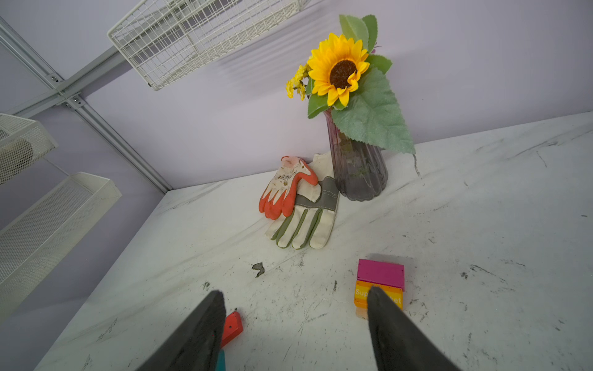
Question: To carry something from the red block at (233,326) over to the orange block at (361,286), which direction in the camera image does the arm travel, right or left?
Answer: Right

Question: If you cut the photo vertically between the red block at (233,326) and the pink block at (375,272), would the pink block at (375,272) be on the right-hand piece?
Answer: Yes

